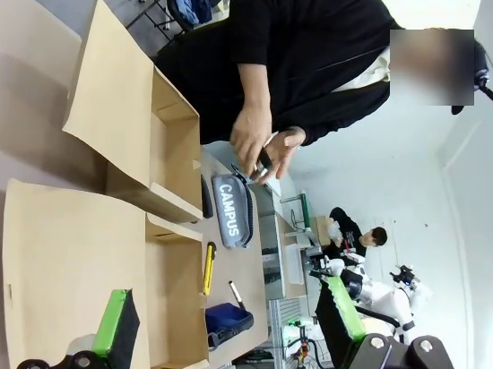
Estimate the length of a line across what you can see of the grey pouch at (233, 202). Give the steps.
Actual size ≈ 21.6 cm
Edge pixels: (229, 174), (241, 246)
Size in pixels = √((241 - 229)² + (246 - 174)²) = 73 px
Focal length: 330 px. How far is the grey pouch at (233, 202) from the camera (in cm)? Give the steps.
Depth = focal length · actual size / size in pixels = 330 · 21.6 / 73 = 97.6 cm
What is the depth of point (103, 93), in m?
0.367
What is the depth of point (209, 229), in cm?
84.1
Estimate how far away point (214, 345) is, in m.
0.654
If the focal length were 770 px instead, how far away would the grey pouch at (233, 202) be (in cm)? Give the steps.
Depth = focal length · actual size / size in pixels = 770 · 21.6 / 73 = 227.8 cm
